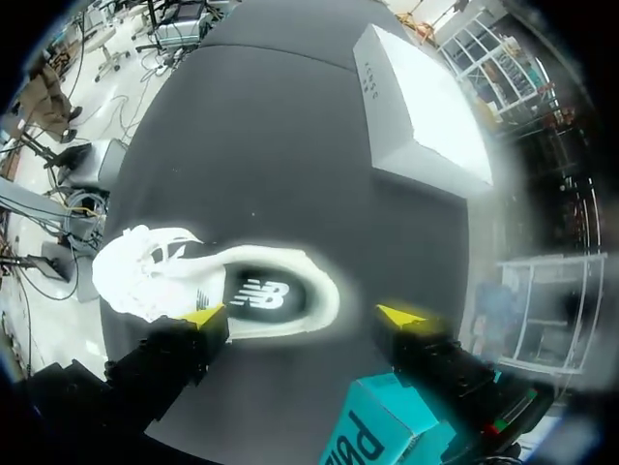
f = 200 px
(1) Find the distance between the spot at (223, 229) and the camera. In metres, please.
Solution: around 0.243 m
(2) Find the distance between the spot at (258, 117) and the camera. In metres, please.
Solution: around 0.271 m
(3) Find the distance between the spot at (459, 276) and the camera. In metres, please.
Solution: around 0.346 m
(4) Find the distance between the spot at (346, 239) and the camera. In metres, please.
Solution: around 0.283 m
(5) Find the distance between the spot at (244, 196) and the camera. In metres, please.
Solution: around 0.254 m
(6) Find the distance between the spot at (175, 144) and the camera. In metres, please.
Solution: around 0.235 m
